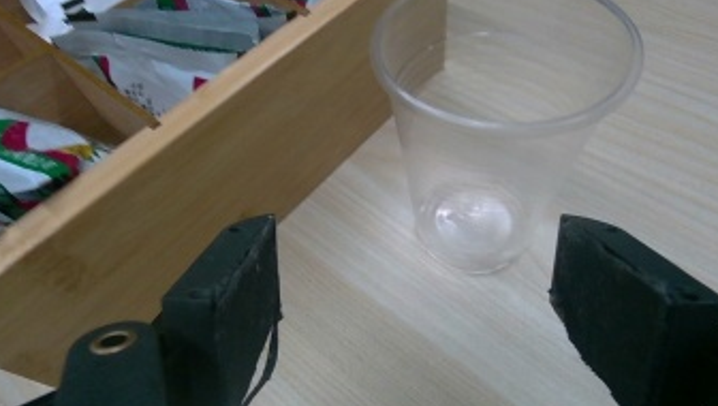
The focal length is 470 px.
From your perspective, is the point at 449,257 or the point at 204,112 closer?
the point at 204,112

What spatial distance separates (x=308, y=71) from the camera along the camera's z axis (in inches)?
7.00

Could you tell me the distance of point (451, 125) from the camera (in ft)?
0.359

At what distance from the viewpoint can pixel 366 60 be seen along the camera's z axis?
0.203 m

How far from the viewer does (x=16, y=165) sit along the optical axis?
140 mm

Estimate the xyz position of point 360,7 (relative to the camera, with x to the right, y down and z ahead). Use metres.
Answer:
(0.001, -0.076, 0.182)

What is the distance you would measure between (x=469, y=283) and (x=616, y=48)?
9.9 cm

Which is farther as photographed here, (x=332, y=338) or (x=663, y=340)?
(x=332, y=338)

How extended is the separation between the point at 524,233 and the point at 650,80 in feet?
0.470

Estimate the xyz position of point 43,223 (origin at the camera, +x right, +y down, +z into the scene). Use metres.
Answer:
(-0.087, 0.006, 0.131)

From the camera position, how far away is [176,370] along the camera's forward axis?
68 mm

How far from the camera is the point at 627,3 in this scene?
0.279 metres

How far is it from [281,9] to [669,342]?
0.538 ft

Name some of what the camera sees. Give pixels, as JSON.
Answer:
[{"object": "cup", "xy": [505, 118]}]

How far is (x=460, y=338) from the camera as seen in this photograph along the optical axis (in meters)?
0.174

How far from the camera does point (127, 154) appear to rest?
143 mm

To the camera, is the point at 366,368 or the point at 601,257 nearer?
the point at 601,257

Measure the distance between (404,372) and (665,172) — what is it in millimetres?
149
